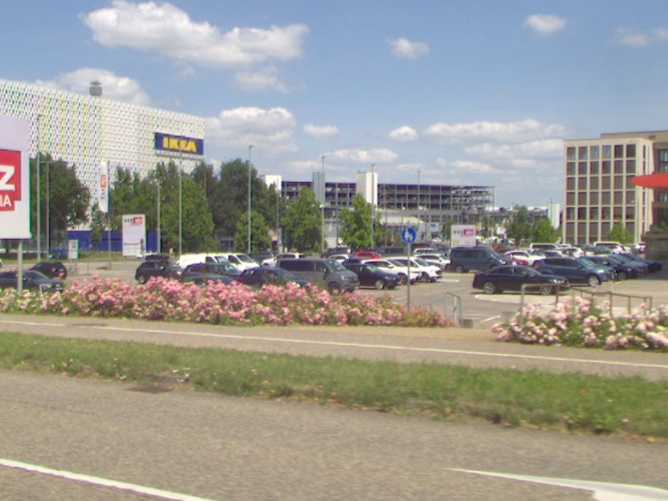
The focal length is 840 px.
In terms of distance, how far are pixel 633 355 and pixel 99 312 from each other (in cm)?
1034

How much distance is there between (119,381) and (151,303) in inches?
262

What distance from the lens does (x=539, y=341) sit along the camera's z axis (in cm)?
1280

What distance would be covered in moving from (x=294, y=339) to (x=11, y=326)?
544cm

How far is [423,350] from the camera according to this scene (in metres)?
11.9

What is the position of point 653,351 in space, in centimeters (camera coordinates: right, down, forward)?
(441, 136, 1206)

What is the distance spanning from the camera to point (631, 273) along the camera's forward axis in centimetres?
5575

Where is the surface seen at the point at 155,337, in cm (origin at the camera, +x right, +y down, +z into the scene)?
(-285, 132, 1304)

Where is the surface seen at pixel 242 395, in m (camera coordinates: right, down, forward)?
(-1.00, 1.51, 8.95)

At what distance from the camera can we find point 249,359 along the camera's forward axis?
33.9 ft

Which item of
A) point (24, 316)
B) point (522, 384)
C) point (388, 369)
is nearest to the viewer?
point (522, 384)

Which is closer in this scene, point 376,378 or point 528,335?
point 376,378

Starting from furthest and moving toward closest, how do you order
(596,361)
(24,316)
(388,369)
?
(24,316)
(596,361)
(388,369)

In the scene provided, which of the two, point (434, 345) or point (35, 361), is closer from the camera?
point (35, 361)

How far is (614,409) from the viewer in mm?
7595

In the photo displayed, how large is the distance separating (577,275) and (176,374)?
43746 millimetres

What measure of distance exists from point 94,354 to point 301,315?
21.9ft

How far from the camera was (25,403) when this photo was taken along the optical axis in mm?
8313

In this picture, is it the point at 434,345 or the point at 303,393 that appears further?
the point at 434,345

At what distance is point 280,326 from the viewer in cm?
1617

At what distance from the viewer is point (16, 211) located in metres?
29.2

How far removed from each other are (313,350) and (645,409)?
499 centimetres

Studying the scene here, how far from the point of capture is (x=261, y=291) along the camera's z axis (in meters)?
19.7
